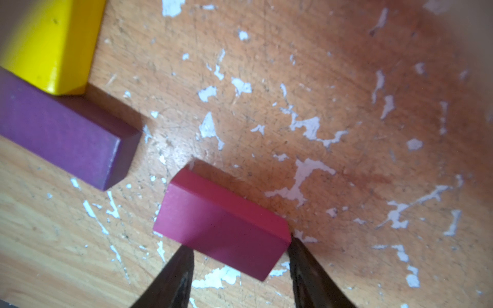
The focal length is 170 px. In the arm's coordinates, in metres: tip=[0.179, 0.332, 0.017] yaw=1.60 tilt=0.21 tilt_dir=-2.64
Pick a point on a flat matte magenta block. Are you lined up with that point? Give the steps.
Flat matte magenta block: pixel (221, 221)
Going straight down, the gripper lands at: (243, 250)
Gap right in the picture ≈ -0.009 m
Gap up in the picture ≈ 0.024 m
Picture right, in the arm's axes = (cos(yaw), sin(yaw)) = (cos(1.60), sin(1.60)) = (-0.029, 1.000)
Picture up, in the arm's axes = (-sin(yaw), cos(yaw)) = (-1.000, -0.029)
Move = gap right × picture right + gap up × picture up = -0.009 × (-0.029, 1.000) + 0.024 × (-1.000, -0.029) = (-0.024, -0.010) m
Target = tip + move = (0.179, 0.332) + (-0.024, -0.010) = (0.155, 0.322) m
Length of the move = √((-0.024)² + (-0.010)²) = 0.026 m
Lined up (within 0.02 m)? 0.026 ≥ 0.02, so no
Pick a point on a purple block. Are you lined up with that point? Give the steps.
Purple block: pixel (61, 133)
Going straight down, the gripper lands at: (243, 250)
Gap right in the picture ≈ -0.078 m
Gap up in the picture ≈ 0.060 m
Picture right, in the arm's axes = (cos(yaw), sin(yaw)) = (cos(1.60), sin(1.60)) = (-0.029, 1.000)
Picture up, in the arm's axes = (-sin(yaw), cos(yaw)) = (-1.000, -0.029)
Move = gap right × picture right + gap up × picture up = -0.078 × (-0.029, 1.000) + 0.060 × (-1.000, -0.029) = (-0.058, -0.080) m
Target = tip + move = (0.179, 0.332) + (-0.058, -0.080) = (0.121, 0.252) m
Length of the move = √((-0.058)² + (-0.080)²) = 0.099 m
Lined up (within 0.02 m)? 0.099 ≥ 0.02, so no
